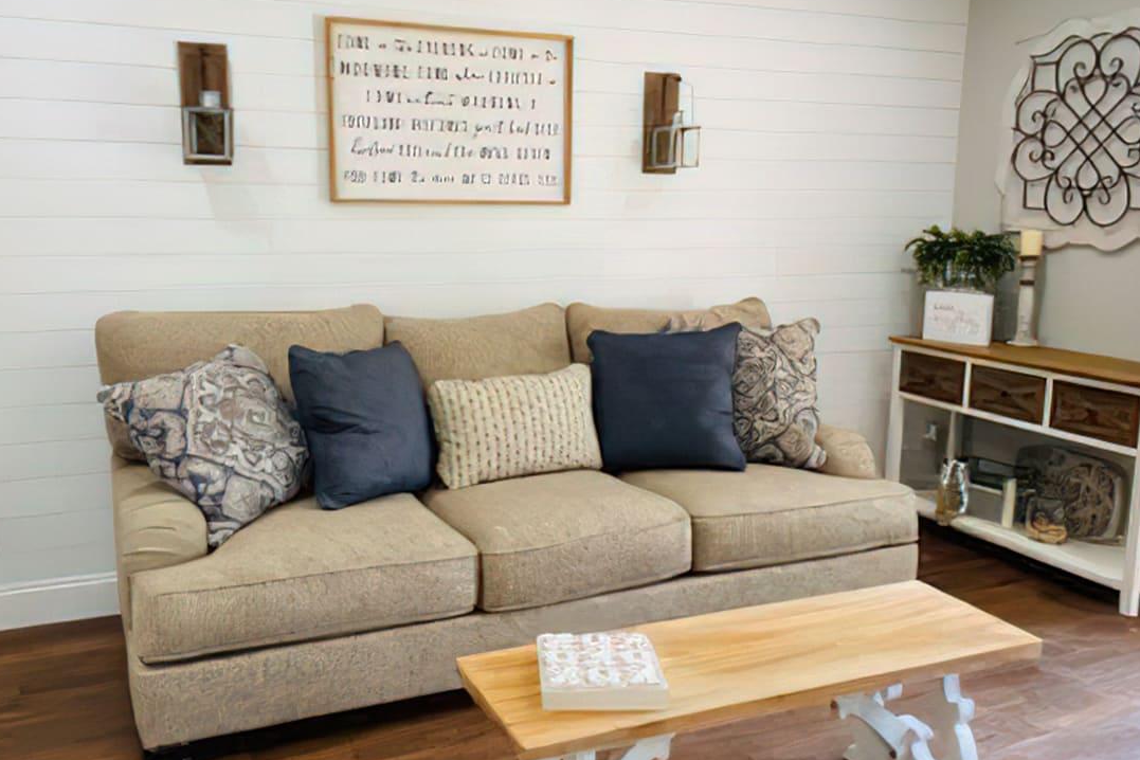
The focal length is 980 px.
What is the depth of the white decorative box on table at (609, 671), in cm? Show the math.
Edge pixels: (539, 672), (664, 672)
Physical size ≈ 24.3 cm
Size in pixels = 664 - 539 = 125 px
Distance from the camera = focal length * physical size / size in pixels = 980 * 24.3 / 125 = 190.5 cm
